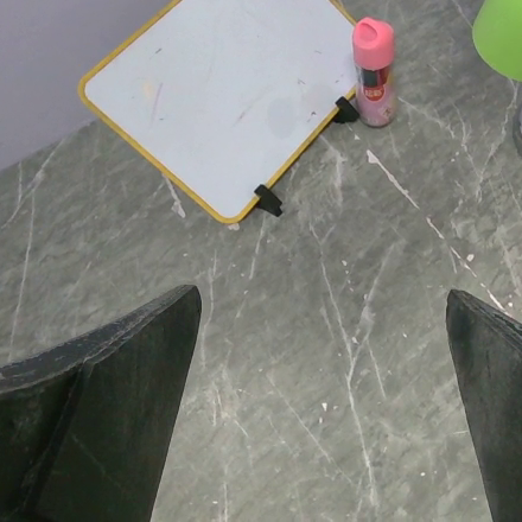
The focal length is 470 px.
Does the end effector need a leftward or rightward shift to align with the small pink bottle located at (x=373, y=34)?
Right for the small pink bottle located at (x=373, y=34).
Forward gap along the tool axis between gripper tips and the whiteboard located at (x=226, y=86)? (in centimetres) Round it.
About 38 centimetres along the axis.
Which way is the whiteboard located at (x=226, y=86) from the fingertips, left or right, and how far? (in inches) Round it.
About 5 inches to the left.
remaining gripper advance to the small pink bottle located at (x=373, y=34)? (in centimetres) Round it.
It's 36 centimetres.
